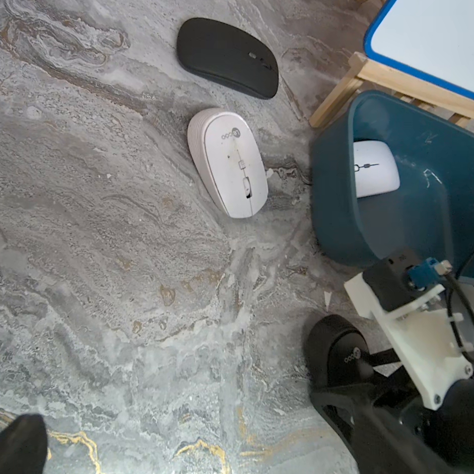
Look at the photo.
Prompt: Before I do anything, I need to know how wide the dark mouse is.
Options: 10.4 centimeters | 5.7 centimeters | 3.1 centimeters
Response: 5.7 centimeters

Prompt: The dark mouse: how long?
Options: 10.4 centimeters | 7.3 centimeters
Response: 10.4 centimeters

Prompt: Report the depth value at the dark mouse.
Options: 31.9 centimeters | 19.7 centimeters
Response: 31.9 centimeters

